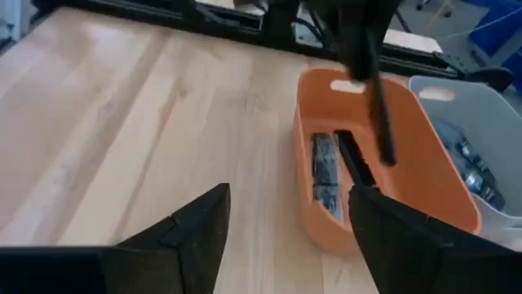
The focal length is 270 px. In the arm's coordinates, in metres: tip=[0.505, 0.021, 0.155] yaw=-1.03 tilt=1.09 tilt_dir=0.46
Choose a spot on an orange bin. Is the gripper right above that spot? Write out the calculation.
Orange bin: at (421, 182)
Going straight down, the gripper lands at: (244, 290)
Gap right in the image ≈ 0.178 m
Gap up in the image ≈ 0.100 m
Image right, in the arm's axes = (cos(yaw), sin(yaw)) = (cos(-1.03), sin(-1.03)) = (0.515, -0.857)
Image up, in the arm's axes = (-sin(yaw), cos(yaw)) = (0.857, 0.515)
Move = gap right × image right + gap up × image up = 0.178 × (0.515, -0.857) + 0.100 × (0.857, 0.515) = (0.177, -0.101) m
Target = tip + move = (0.505, 0.021) + (0.177, -0.101) = (0.682, -0.080) m
Length of the move = √(0.177² + (-0.101)²) = 0.204 m
Lined up (within 0.02 m)? 0.204 ≥ 0.02, so no
